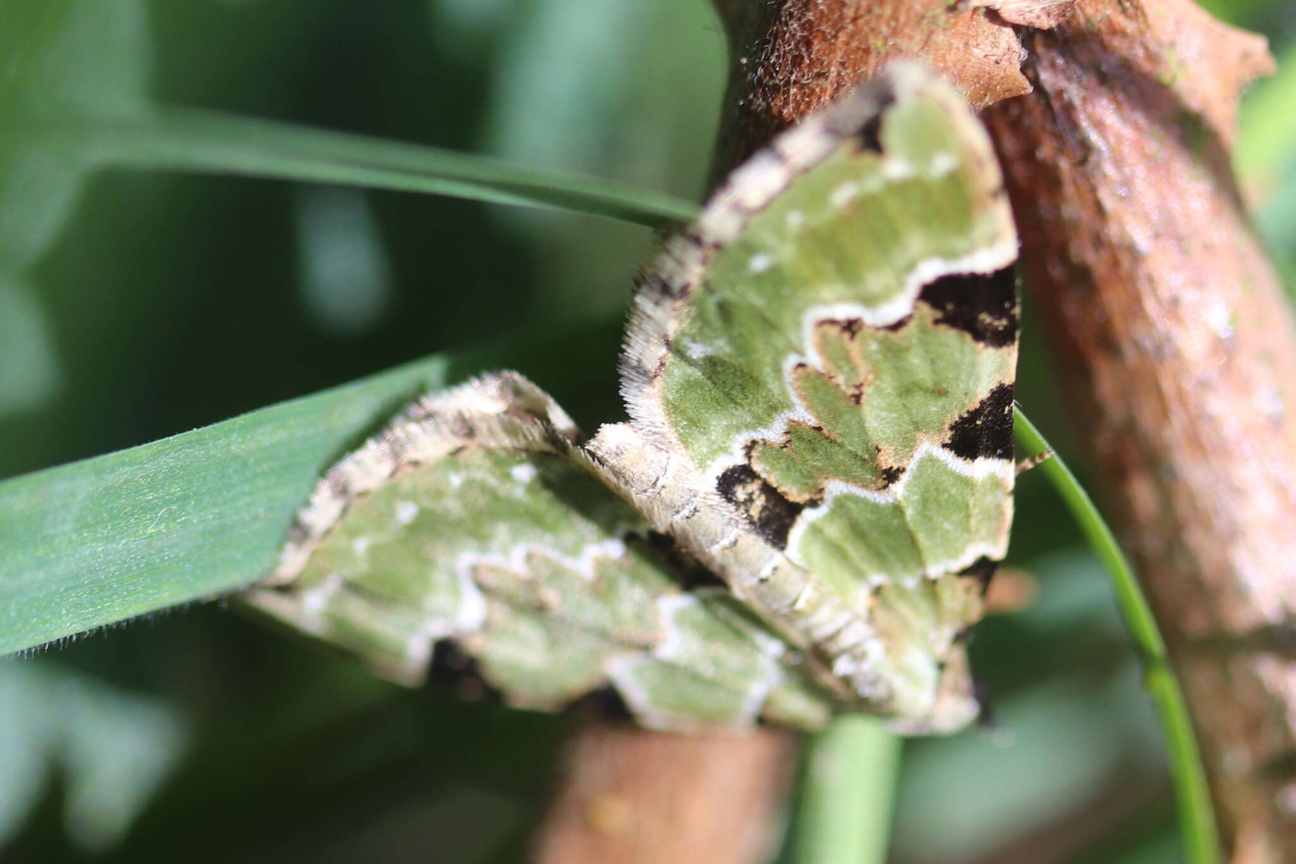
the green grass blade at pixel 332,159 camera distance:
36 millimeters
